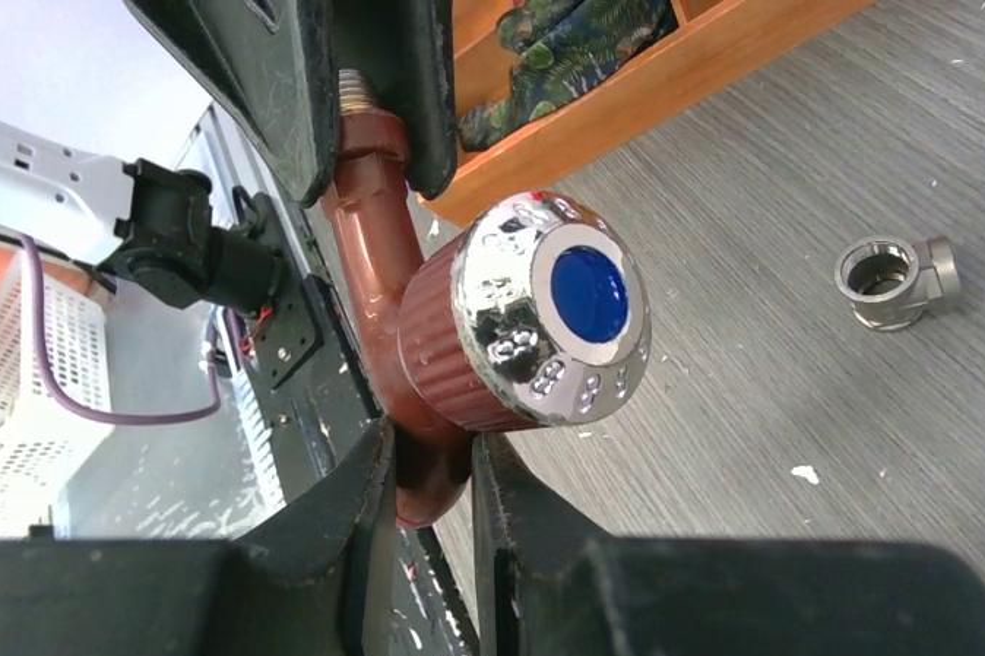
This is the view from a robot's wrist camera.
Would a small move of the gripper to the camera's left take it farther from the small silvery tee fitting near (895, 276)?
yes
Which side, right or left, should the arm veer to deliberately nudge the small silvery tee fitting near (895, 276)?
right
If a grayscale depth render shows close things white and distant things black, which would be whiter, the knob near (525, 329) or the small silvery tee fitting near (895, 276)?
the knob
